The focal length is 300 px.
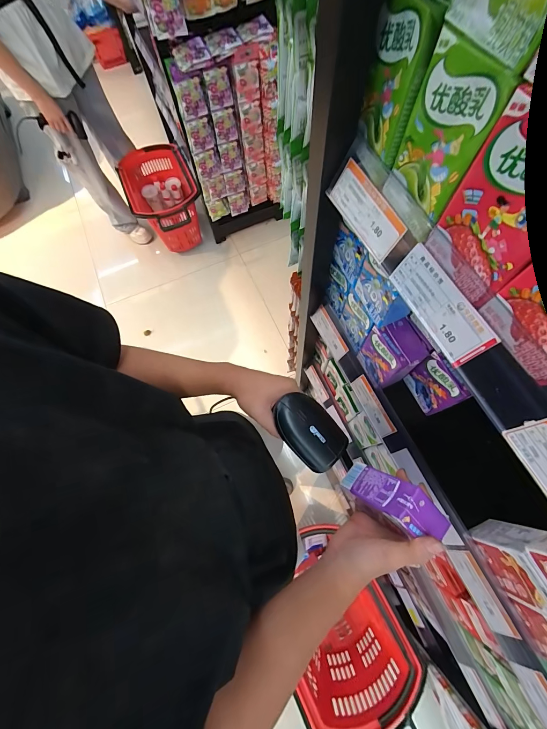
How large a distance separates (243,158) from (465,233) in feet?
4.93

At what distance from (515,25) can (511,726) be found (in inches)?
35.65

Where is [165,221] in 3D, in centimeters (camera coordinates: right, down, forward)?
(-56.2, -74.3, 154.8)

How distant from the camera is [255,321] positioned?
184.2cm

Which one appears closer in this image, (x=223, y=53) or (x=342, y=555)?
(x=342, y=555)

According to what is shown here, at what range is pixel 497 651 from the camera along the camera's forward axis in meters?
0.45

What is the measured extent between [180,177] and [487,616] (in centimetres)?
218.3

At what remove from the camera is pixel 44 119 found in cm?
125.9

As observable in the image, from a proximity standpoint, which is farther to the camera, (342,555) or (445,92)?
(342,555)

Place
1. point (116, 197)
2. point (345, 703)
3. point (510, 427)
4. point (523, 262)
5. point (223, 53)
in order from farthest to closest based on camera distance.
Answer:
1. point (116, 197)
2. point (223, 53)
3. point (345, 703)
4. point (510, 427)
5. point (523, 262)

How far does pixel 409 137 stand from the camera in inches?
8.53

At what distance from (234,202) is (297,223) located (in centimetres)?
132.4

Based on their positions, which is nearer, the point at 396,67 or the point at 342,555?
the point at 396,67

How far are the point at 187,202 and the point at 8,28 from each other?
2.555 feet

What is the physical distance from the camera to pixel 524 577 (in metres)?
0.30

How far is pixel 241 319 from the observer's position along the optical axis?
184.8 cm

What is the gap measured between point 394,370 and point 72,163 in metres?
1.85

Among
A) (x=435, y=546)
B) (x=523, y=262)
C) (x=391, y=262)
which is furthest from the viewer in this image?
(x=435, y=546)

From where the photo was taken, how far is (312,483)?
1.35m

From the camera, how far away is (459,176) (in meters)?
0.19

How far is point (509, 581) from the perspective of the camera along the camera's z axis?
32.8 cm

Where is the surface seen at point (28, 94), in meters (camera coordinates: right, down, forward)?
(-0.975, -1.073, 1.184)

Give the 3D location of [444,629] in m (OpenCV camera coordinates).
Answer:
(0.346, 0.535, 0.602)
